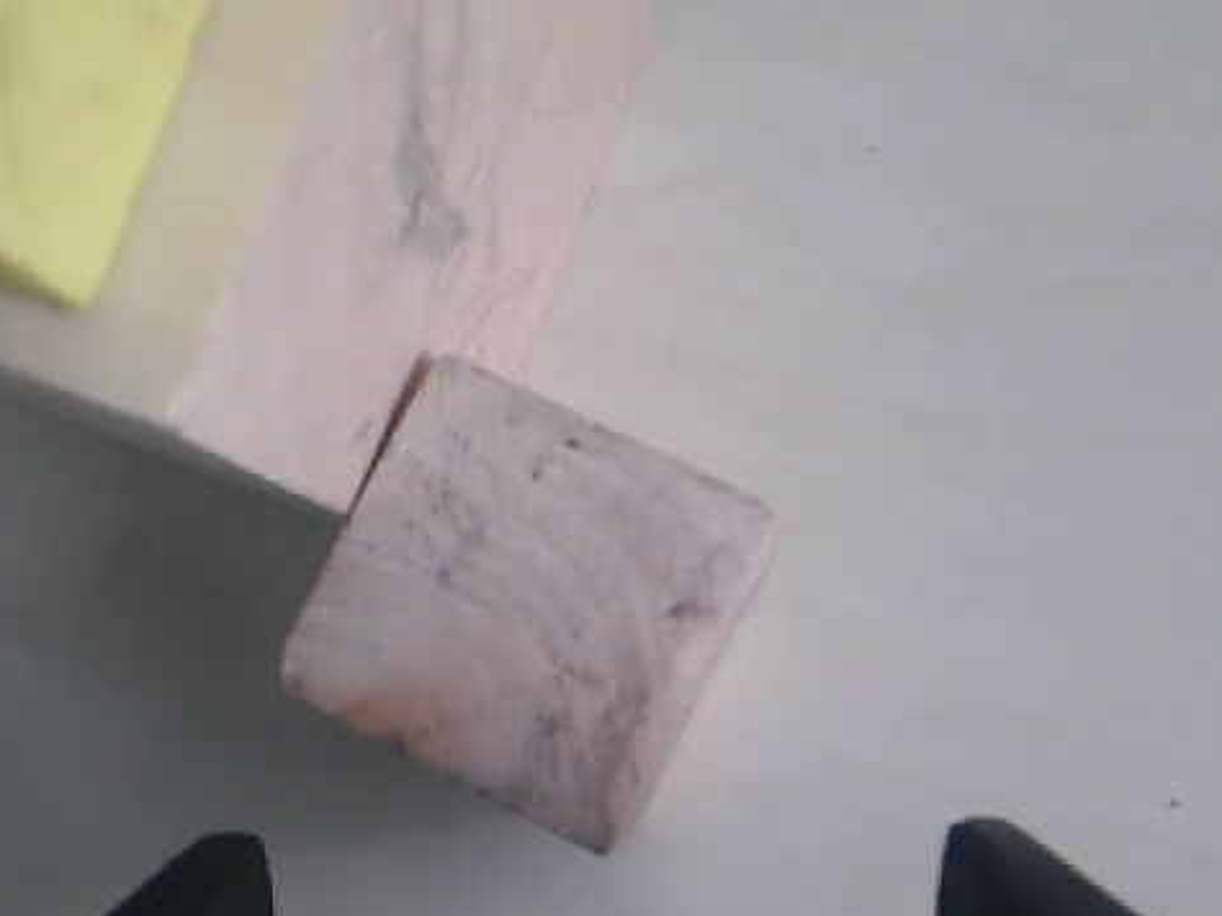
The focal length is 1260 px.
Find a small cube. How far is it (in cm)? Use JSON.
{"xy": [528, 603], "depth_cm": 12.7}
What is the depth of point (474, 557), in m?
0.128
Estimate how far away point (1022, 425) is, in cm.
16.1
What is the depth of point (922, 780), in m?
0.157
